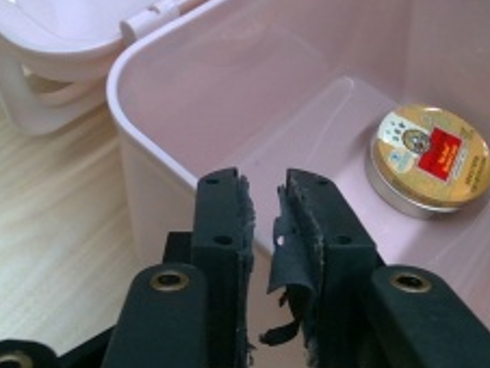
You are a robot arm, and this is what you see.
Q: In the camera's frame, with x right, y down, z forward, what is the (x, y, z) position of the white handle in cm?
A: (-9.5, -3.9, 24.5)
